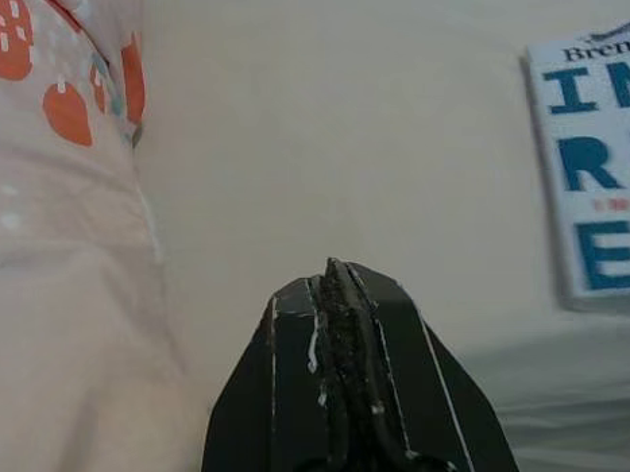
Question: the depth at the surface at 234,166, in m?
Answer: The distance from the camera to the surface at 234,166 is 0.231 meters.

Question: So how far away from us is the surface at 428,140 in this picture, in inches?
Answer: The camera is separated from the surface at 428,140 by 9.2 inches.

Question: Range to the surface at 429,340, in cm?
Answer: From where the picture was taken, the surface at 429,340 is about 7.5 centimeters away.

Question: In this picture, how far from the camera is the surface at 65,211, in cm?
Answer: In camera coordinates, the surface at 65,211 has a depth of 14.8 centimeters.

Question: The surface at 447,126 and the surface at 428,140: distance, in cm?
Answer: Measured in 3D, the distance from the surface at 447,126 to the surface at 428,140 is 1.2 centimeters.

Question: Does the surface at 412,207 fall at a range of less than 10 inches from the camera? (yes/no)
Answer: yes

